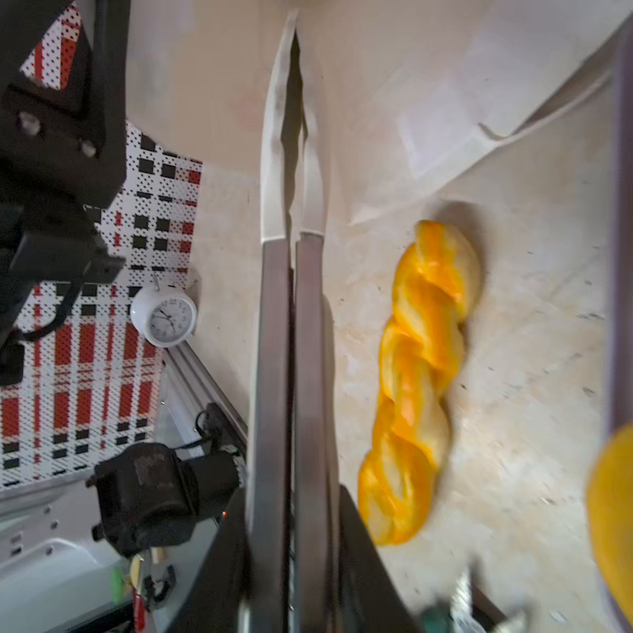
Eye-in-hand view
How far do you reckon the twisted braid at x=419, y=379 is from the white alarm clock at x=164, y=315?
A) 40 centimetres B) 18 centimetres C) 12 centimetres D) 27 centimetres

A) 40 centimetres

The white alarm clock — depth?
A) 29 centimetres B) 51 centimetres C) 16 centimetres D) 91 centimetres

B) 51 centimetres

Tell me how wide the white alarm clock is.
A) 14 centimetres B) 21 centimetres C) 32 centimetres D) 9 centimetres

D) 9 centimetres

